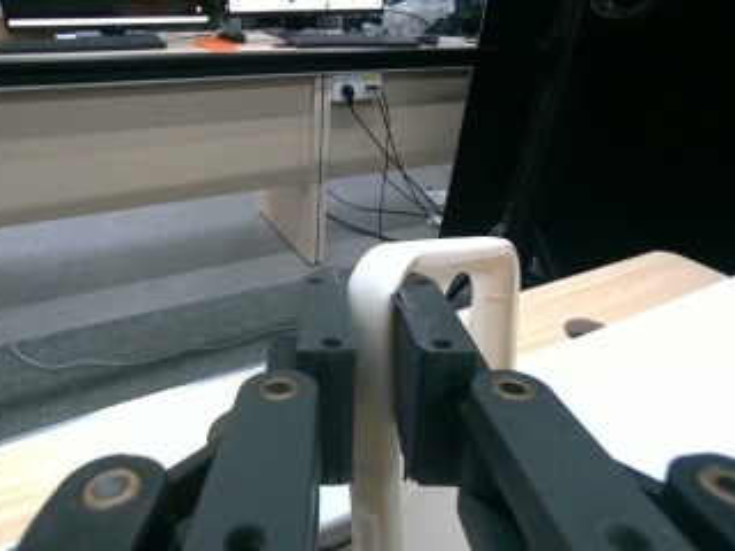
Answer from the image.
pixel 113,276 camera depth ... 172 cm.
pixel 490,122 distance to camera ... 143 cm.
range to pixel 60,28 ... 142 cm.
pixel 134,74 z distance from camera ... 87 cm.
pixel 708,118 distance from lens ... 109 cm.
